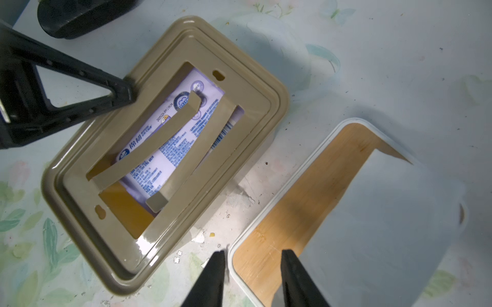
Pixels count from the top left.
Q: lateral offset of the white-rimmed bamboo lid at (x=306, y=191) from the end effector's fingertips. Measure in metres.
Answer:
Should be 0.052 m right.
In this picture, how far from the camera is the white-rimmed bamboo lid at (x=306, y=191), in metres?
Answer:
Its depth is about 0.157 m.
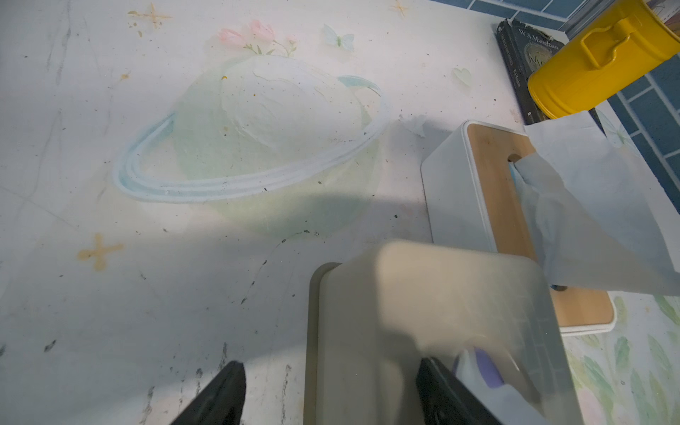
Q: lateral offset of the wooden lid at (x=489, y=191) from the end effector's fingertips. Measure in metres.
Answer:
Should be 0.129 m right.
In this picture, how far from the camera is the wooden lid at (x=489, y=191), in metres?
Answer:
Its depth is about 0.195 m.
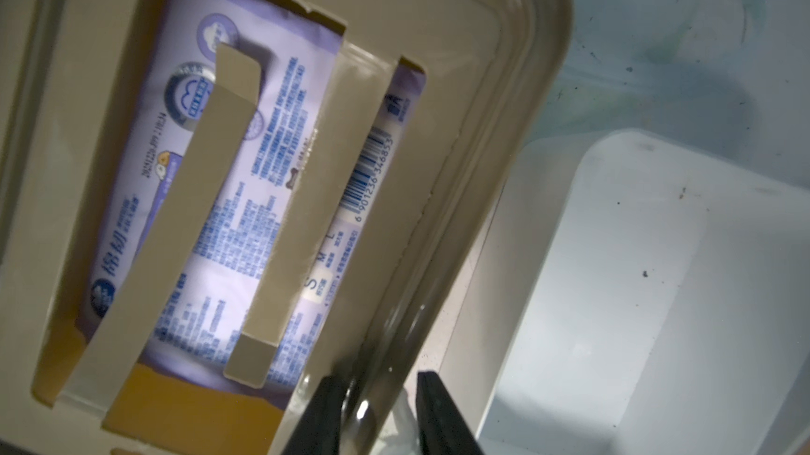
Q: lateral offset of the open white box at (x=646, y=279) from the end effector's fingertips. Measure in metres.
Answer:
Should be 0.166 m right.
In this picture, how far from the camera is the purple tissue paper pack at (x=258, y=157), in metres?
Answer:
Its depth is about 0.097 m.
